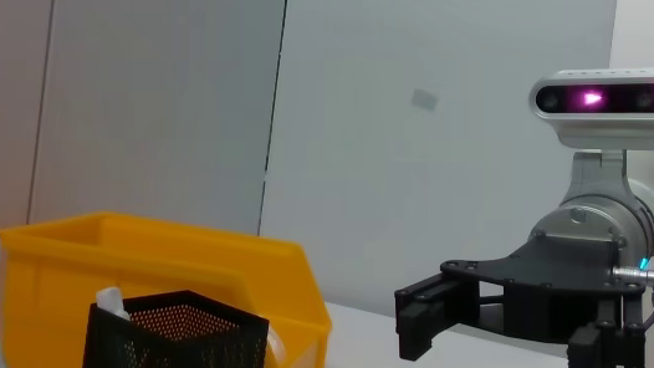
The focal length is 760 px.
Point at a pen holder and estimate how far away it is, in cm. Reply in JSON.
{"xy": [175, 354], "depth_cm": 37.1}
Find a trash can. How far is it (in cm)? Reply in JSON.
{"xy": [151, 261], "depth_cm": 50.0}
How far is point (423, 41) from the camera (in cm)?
92.3
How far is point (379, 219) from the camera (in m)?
0.938
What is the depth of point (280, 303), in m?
0.615
